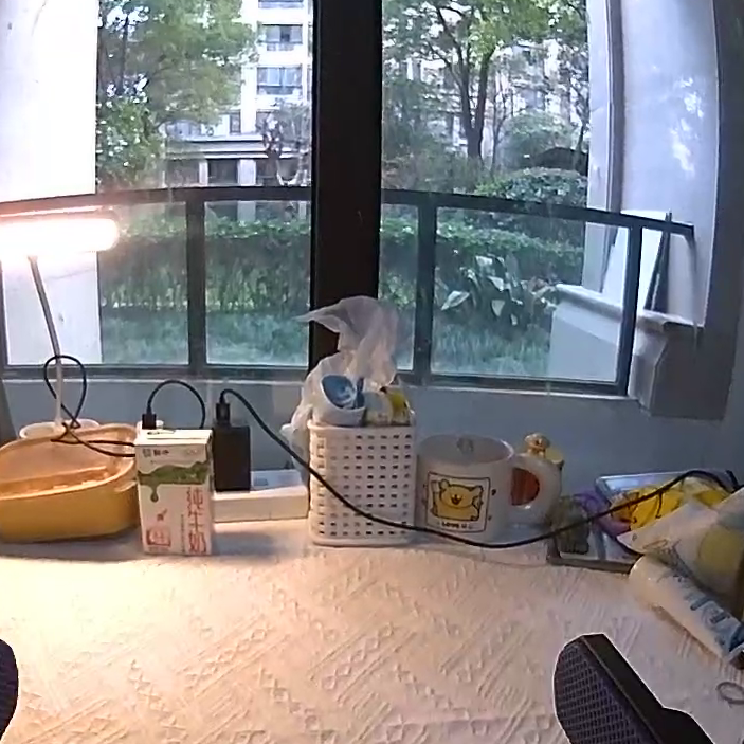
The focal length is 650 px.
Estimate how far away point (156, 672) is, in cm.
42.5
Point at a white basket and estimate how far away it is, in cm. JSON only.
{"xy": [365, 463], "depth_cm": 57.8}
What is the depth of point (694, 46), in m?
1.66
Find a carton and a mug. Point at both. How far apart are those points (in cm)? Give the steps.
Carton: pixel (171, 458), depth ≈ 56.1 cm
Mug: pixel (465, 472), depth ≈ 58.0 cm
Gap in the image plane ≈ 26.3 cm
Depth gap = 58.0 − 56.1 = 1.9 cm
Total distance = √(gap in the image plane² + depth gap²) = √(26.3² + 1.9²) = 26.4 cm
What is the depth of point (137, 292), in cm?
219.3
